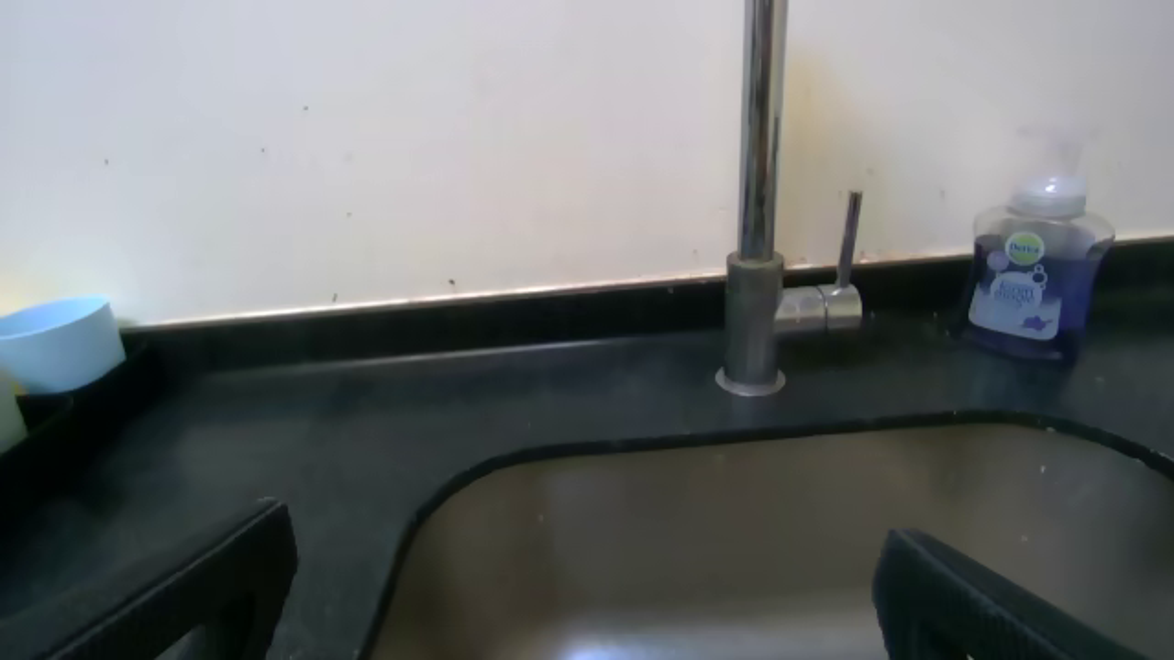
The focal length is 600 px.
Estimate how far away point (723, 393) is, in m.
0.42
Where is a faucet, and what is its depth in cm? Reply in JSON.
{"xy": [773, 312], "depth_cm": 39.5}
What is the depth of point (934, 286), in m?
0.49
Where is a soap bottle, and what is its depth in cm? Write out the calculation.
Position in the image: (1041, 239)
Opposite edges: (1022, 355), (1052, 177)
Apparent size = √((1052 - 1022)² + (355 - 177)²) = 181 px
Real size ≈ 12.5 cm
Distance = focal length · real size / apparent size = 600 · 12.5 / 181 = 41.4 cm
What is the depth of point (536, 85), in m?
0.44
